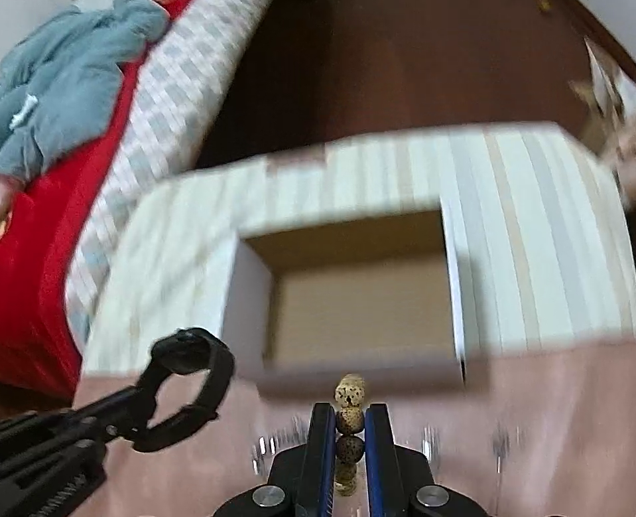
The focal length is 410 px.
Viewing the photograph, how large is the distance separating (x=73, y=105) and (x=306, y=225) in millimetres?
630

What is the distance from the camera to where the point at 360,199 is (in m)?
0.41

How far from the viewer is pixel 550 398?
0.25 metres

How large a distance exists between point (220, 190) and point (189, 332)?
0.33 metres

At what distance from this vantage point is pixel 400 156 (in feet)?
1.38

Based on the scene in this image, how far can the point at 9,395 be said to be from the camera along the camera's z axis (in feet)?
3.77

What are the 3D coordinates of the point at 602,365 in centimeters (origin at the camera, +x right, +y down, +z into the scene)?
(21.5, 7.5, 24.7)

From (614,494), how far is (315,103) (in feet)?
4.26

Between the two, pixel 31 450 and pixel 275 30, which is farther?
pixel 275 30

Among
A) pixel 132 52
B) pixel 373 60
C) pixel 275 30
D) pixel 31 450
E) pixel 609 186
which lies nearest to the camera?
pixel 31 450

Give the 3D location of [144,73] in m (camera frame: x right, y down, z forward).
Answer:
(-0.369, -0.398, 0.748)

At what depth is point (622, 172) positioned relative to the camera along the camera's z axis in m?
0.51

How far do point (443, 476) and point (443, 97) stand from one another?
1103mm

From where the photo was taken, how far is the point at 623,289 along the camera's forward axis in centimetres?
26.7

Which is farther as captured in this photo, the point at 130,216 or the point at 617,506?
the point at 130,216

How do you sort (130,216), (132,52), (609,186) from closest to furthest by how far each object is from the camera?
(609,186) → (130,216) → (132,52)

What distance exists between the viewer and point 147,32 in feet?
2.63

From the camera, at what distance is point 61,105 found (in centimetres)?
66.3

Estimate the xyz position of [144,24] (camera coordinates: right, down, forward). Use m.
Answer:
(-0.414, -0.565, 0.793)

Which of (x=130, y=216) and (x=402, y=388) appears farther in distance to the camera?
(x=130, y=216)

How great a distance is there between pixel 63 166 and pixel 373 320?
2.173ft

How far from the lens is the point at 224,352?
0.20m

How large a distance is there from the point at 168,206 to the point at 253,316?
252 millimetres
